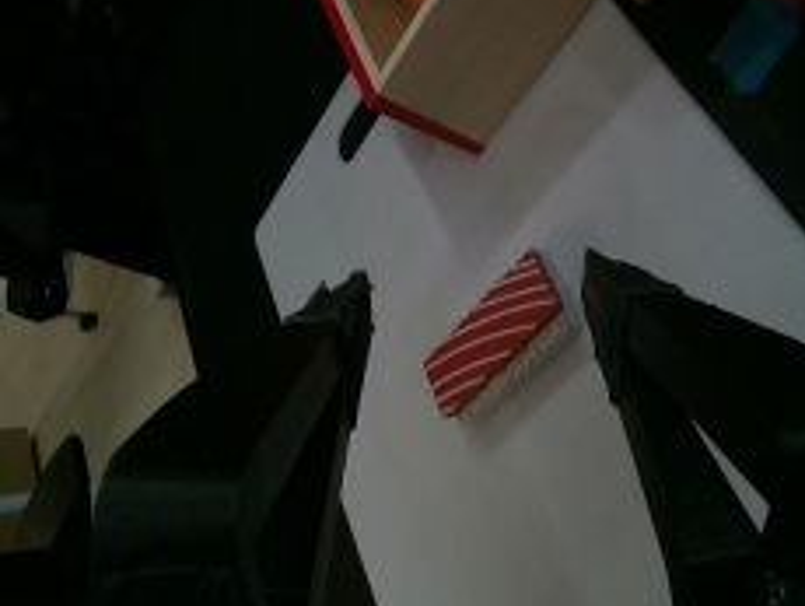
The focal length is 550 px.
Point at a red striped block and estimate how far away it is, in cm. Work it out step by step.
Pixel: (519, 320)
Opposite edges: (439, 402), (555, 286)
Apparent size = sqrt((555 - 439)^2 + (402 - 286)^2) = 164 px
True size ≈ 7.4 cm
Distance from the camera = focal length * true size / apparent size = 550 * 7.4 / 164 = 24.8 cm
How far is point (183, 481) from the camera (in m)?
0.072
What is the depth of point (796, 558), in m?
0.071
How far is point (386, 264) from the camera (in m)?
0.343
